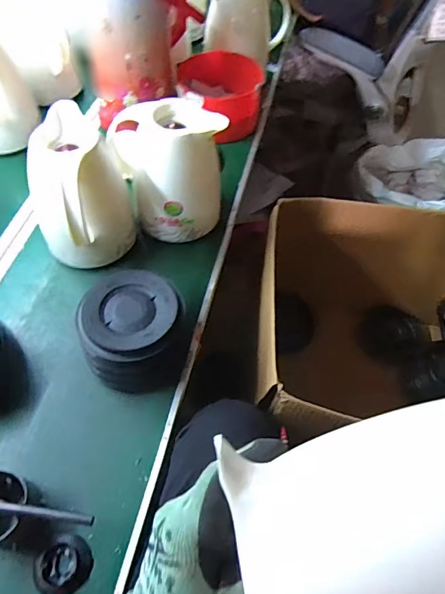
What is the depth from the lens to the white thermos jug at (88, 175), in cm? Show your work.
Edge pixels: (54, 103), (100, 267)
Real size across the line of sight ≈ 23.8 cm
Apparent size = √((100 - 54)² + (267 - 103)²) = 170 px
Focal length ≈ 440 px
Distance from the camera = focal length × real size / apparent size = 440 × 23.8 / 170 = 61.6 cm
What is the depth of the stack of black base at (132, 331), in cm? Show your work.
Edge pixels: (131, 269), (131, 393)
Real size across the line of sight ≈ 16.1 cm
Apparent size = 393 - 269 = 124 px
Distance from the camera = focal length × real size / apparent size = 440 × 16.1 / 124 = 57.1 cm
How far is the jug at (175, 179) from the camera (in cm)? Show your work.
Edge pixels: (172, 97), (173, 243)
Real size across the line of sight ≈ 22.1 cm
Apparent size = √((173 - 172)² + (243 - 97)²) = 146 px
Distance from the camera = focal length × real size / apparent size = 440 × 22.1 / 146 = 66.6 cm
